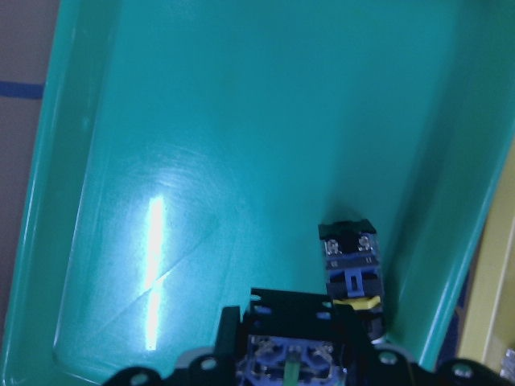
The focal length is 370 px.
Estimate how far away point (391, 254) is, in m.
0.225
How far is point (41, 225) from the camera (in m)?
0.232
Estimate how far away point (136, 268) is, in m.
0.246
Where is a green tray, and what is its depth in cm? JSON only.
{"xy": [210, 129], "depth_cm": 23.0}
